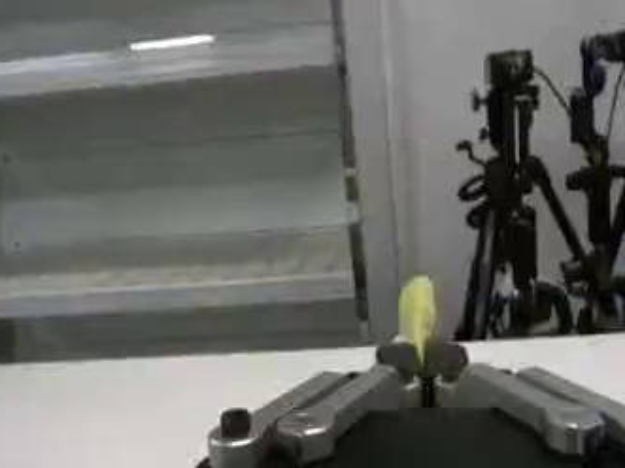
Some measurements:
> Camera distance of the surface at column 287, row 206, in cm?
141 centimetres
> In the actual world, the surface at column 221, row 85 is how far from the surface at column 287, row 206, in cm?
30 centimetres
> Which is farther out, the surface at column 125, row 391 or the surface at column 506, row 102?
The surface at column 506, row 102
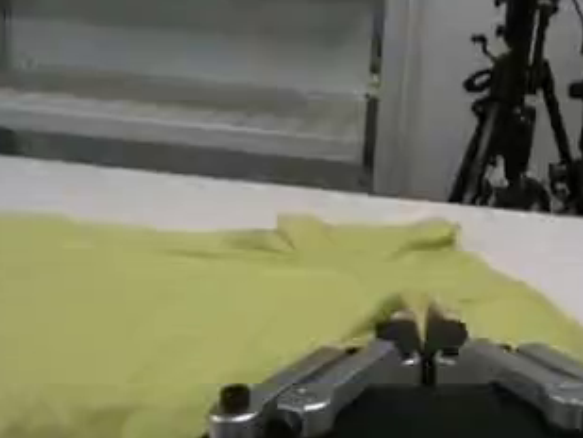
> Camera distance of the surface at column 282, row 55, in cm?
144 centimetres
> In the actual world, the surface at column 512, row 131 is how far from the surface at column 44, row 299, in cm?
81 centimetres
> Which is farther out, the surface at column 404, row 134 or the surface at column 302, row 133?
The surface at column 404, row 134
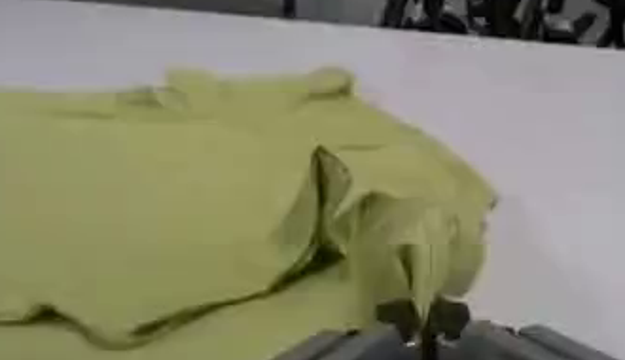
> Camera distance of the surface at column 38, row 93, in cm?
48 centimetres
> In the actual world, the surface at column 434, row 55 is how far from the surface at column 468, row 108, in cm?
13 centimetres
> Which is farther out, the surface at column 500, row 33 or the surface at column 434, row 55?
The surface at column 500, row 33
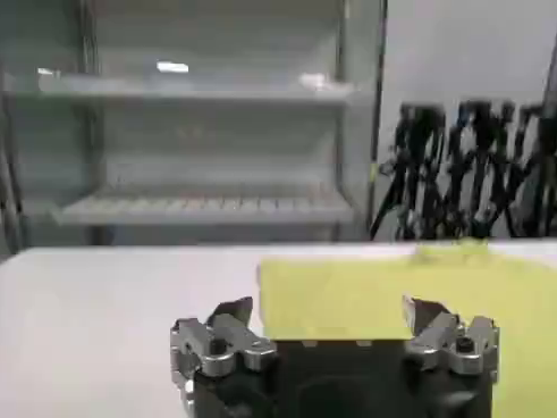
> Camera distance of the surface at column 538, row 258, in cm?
65 centimetres
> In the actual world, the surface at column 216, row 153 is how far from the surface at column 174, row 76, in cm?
32 centimetres
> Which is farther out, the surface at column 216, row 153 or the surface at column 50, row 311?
The surface at column 216, row 153
